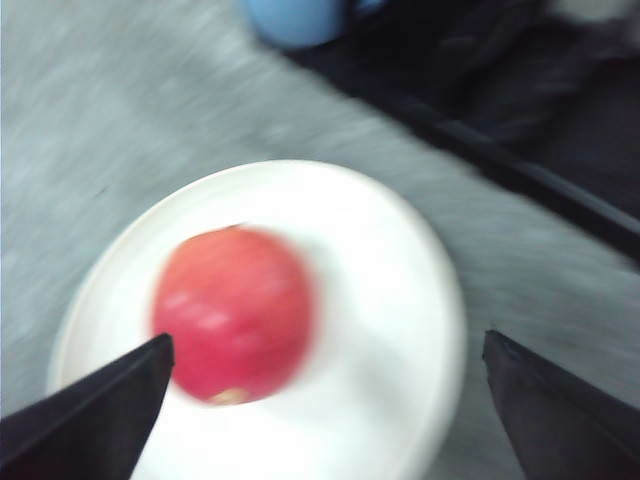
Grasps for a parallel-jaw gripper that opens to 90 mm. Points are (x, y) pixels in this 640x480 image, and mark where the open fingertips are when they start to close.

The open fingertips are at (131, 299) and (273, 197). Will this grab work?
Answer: No

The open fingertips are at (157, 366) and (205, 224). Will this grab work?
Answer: Yes

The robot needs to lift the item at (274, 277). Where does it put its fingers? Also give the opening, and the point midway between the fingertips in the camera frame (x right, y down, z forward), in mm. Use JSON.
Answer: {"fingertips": [[151, 343], [328, 294]], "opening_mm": 88, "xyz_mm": [-42, 38, 213]}

